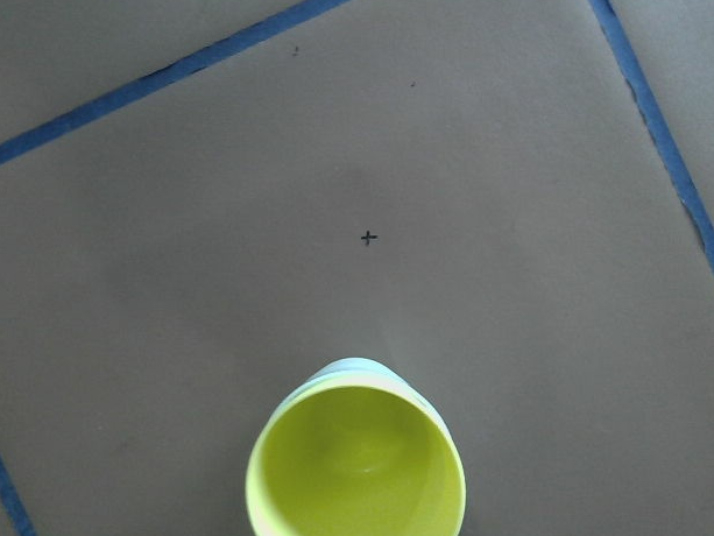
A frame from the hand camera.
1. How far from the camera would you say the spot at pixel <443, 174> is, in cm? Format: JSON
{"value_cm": 28.7}
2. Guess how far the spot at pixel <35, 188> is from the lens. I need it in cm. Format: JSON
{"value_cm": 28.5}
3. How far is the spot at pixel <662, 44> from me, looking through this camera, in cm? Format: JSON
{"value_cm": 28.6}
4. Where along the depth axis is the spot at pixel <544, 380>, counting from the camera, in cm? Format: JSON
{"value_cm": 29.0}
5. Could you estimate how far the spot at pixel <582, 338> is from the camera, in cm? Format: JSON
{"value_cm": 28.9}
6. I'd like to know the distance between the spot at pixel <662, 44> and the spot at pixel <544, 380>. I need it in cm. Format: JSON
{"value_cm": 19.0}
